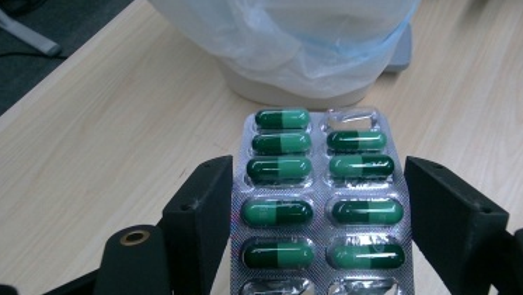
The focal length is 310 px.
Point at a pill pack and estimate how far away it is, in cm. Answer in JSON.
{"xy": [323, 264], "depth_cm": 8.0}
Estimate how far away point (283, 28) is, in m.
0.201
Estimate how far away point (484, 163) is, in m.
0.293
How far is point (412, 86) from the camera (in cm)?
34.0
